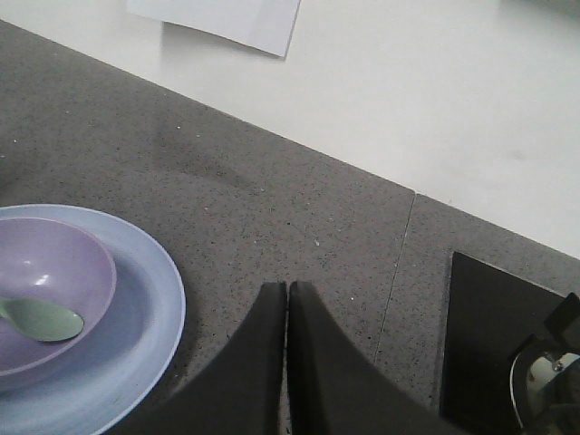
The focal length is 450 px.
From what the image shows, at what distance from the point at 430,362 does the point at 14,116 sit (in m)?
0.551

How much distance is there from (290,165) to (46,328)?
0.371m

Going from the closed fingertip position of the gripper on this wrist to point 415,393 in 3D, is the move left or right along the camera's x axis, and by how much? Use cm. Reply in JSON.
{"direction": "right", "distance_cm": 10.8}

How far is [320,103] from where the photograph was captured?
628mm

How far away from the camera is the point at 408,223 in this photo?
0.585 metres

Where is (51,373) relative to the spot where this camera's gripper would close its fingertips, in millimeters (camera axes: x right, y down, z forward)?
(-157, 79, 174)

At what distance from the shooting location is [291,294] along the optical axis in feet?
0.355

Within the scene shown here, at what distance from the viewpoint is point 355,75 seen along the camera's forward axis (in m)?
0.590

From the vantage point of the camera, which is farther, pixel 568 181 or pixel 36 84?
pixel 36 84

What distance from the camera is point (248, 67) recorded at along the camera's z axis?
0.635 metres

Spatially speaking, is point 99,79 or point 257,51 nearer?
point 257,51

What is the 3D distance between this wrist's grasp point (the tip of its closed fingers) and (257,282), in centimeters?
32.4

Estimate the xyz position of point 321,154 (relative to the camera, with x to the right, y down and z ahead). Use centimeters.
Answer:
(4.6, -7.9, 66.3)

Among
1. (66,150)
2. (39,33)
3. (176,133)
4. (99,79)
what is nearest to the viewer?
(66,150)

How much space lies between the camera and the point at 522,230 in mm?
626

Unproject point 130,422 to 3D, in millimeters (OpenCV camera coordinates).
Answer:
(-108, 147, 307)

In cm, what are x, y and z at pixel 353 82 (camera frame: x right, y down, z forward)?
(8.5, -16.8, 59.5)

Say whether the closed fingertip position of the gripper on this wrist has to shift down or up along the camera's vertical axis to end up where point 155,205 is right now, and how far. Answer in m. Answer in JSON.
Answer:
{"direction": "up", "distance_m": 0.032}

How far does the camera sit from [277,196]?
1.828 ft

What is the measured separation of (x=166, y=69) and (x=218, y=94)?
9.2 centimetres

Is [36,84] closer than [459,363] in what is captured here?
No

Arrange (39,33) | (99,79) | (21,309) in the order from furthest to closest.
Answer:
1. (39,33)
2. (99,79)
3. (21,309)

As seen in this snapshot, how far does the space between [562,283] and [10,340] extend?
23.68 inches

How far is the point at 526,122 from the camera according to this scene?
549 millimetres

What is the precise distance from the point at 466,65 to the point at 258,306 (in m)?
0.528

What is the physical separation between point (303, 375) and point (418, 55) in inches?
21.35

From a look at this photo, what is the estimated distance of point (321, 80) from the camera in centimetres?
60.9
